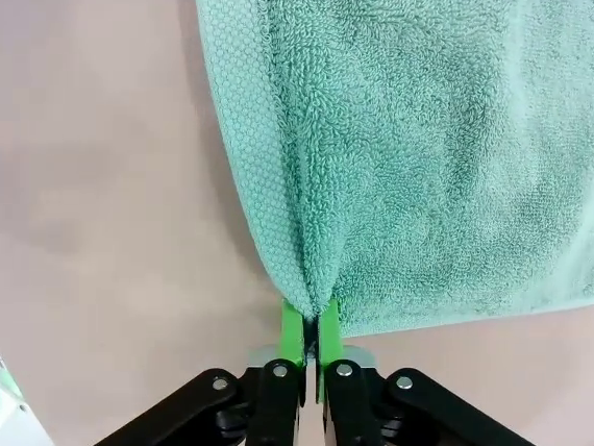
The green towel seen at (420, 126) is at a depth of 4.9 inches.
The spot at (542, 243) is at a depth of 5.7 inches.
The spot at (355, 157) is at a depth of 4.9 inches.
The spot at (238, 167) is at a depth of 4.8 inches.
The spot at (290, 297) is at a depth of 5.2 inches.
